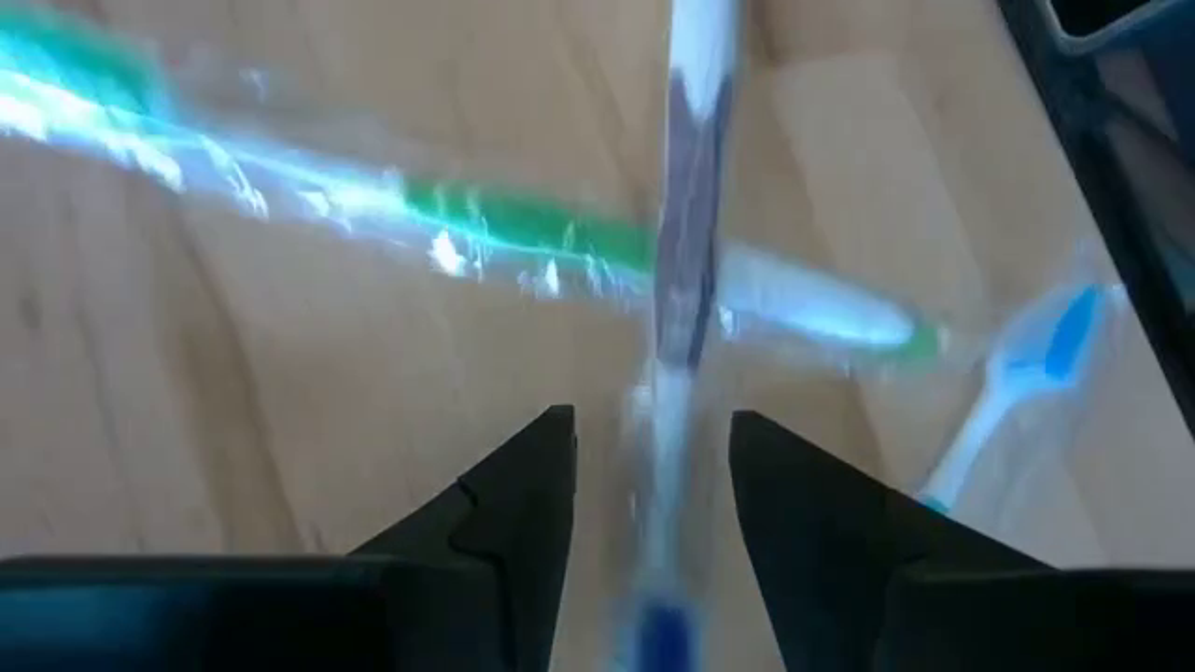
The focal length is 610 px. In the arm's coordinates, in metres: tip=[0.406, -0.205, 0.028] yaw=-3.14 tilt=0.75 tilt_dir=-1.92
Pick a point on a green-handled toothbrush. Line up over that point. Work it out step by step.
Green-handled toothbrush: pixel (505, 236)
Going straight down, the gripper lands at: (641, 453)
Gap right in the picture ≈ -0.029 m
Gap up in the picture ≈ 0.040 m
Picture right, in the arm's axes = (cos(yaw), sin(yaw)) = (cos(-3.14), sin(-3.14)) = (-1.000, -0.002)
Picture up, in the arm's axes = (-sin(yaw), cos(yaw)) = (0.002, -1.000)
Move = gap right * picture right + gap up * picture up = -0.029 * (-1.000, -0.002) + 0.040 * (0.002, -1.000) = (0.029, -0.040) m
New position = tip + move = (0.406, -0.205) + (0.029, -0.040) = (0.435, -0.245) m
Length of the move = sqrt(0.029^2 + (-0.040)^2) = 0.049 m
Lined up before the move (within 0.02 m)? 0.049 >= 0.02, so no
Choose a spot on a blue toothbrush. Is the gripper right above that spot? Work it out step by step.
Blue toothbrush: pixel (1003, 383)
Going straight down, the gripper lands at: (641, 453)
Gap right in the picture ≈ 0.098 m
Gap up in the picture ≈ 0.022 m
Picture right, in the arm's axes = (cos(yaw), sin(yaw)) = (cos(-3.14), sin(-3.14)) = (-1.000, -0.002)
Picture up, in the arm's axes = (-sin(yaw), cos(yaw)) = (0.002, -1.000)
Move = gap right * picture right + gap up * picture up = 0.098 * (-1.000, -0.002) + 0.022 * (0.002, -1.000) = (-0.098, -0.022) m
New position = tip + move = (0.406, -0.205) + (-0.098, -0.022) = (0.308, -0.227) m
Length of the move = sqrt((-0.098)^2 + (-0.022)^2) = 0.100 m
Lined up (within 0.02 m)? 0.100 >= 0.02, so no
